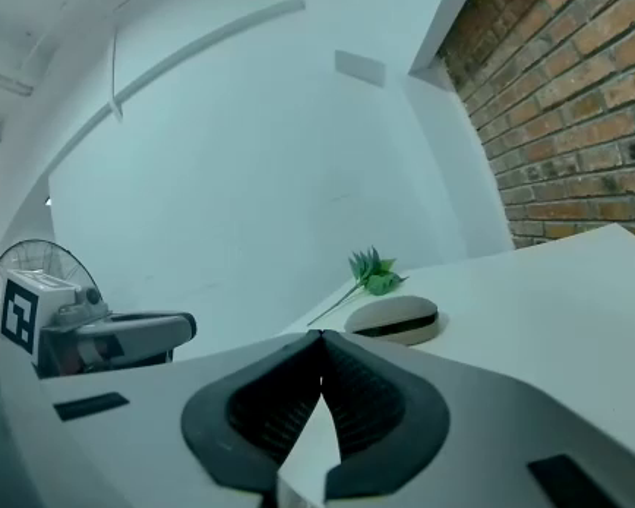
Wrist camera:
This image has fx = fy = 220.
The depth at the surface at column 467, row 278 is 45.4 cm.
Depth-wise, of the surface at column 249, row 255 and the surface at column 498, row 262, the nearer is the surface at column 498, row 262.
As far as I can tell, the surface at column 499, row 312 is 30.1 cm from the camera.
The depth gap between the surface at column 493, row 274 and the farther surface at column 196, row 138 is 47.3 cm.
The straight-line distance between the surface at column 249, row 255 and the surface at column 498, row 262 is 88.1 cm.
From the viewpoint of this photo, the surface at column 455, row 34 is 43.9 cm away.
